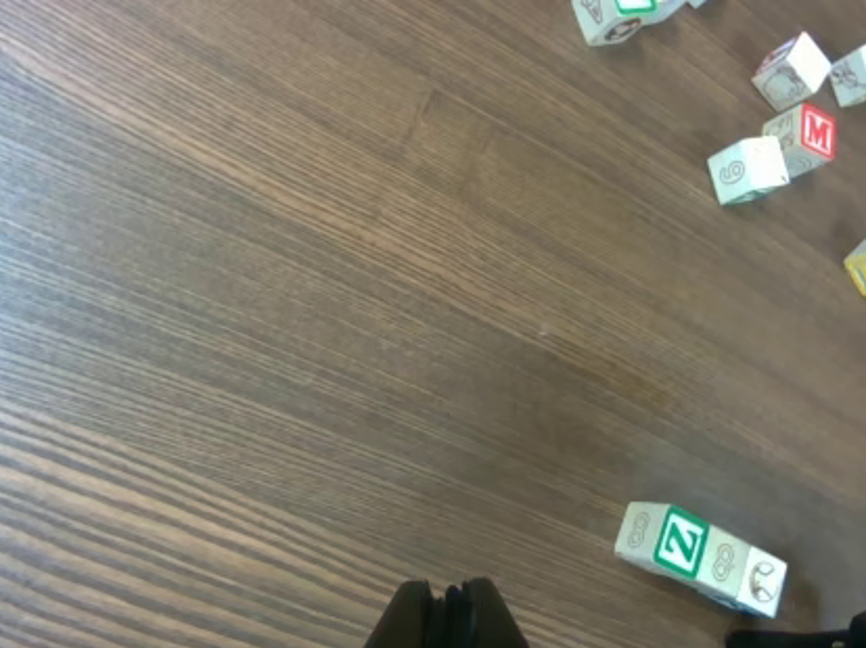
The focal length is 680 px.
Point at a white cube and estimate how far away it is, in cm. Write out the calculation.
Location: (791, 74)
Edges: (772, 53), (812, 93)
Size in pixels = √((812 − 772)² + (93 − 53)²) = 57 px
Physical size ≈ 3.6 cm
Distance = focal length × physical size ÷ size in pixels = 680 × 3.6 ÷ 57 = 42.9 cm
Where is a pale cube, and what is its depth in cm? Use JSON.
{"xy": [864, 74], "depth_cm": 44.9}
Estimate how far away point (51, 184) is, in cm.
26.8
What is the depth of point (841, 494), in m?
0.424
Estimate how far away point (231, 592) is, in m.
0.276
